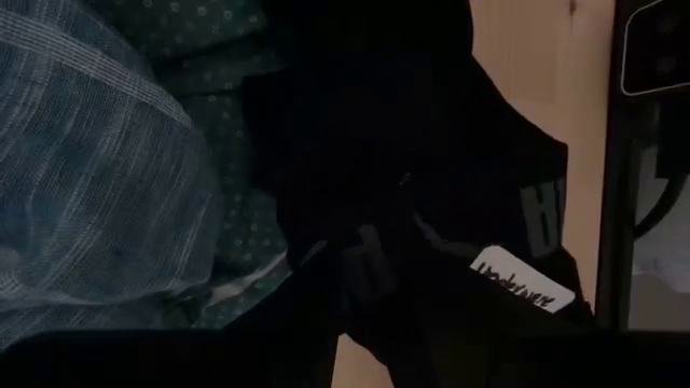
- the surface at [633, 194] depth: 19.6 cm
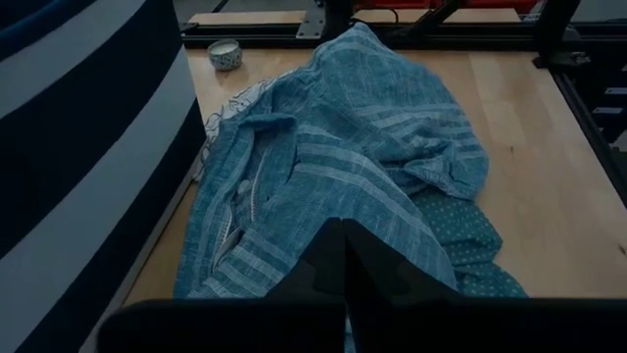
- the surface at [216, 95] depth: 53.9 cm
